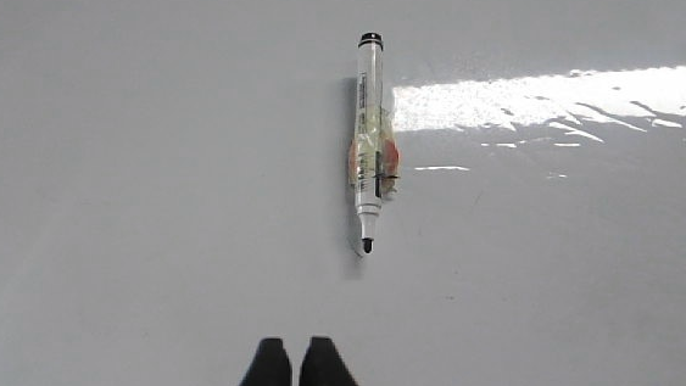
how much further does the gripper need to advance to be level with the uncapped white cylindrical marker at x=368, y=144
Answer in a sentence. Counting only the direction the gripper points, the uncapped white cylindrical marker at x=368, y=144 is ahead of the jaw tips by 23.7 cm.
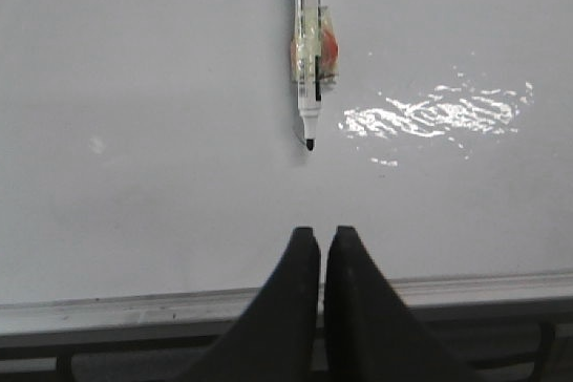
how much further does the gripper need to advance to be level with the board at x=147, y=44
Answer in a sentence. Counting only the direction the gripper points, the board at x=147, y=44 is ahead of the jaw tips by 22.7 cm.
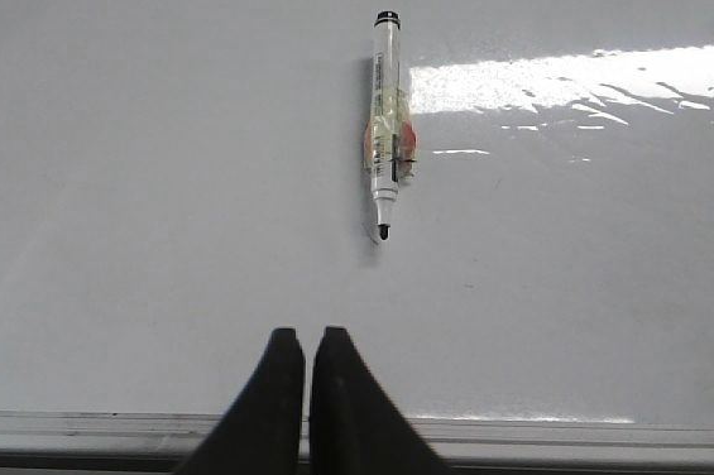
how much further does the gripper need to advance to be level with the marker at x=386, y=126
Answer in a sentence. Counting only the direction the gripper points, the marker at x=386, y=126 is ahead of the jaw tips by 23.7 cm.
